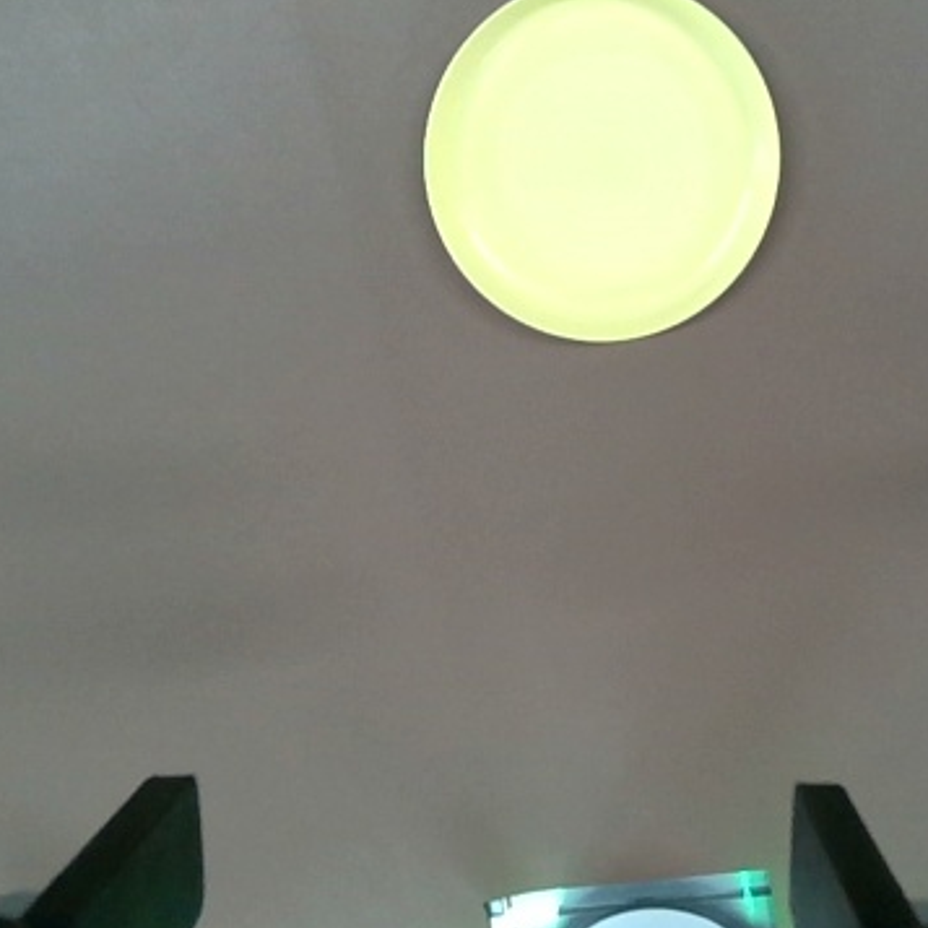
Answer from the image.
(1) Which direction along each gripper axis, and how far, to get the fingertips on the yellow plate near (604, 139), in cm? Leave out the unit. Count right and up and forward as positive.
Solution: [3.1, 17.7, 39.0]
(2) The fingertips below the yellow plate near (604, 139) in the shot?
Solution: yes
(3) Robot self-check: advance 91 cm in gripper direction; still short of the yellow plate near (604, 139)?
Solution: no
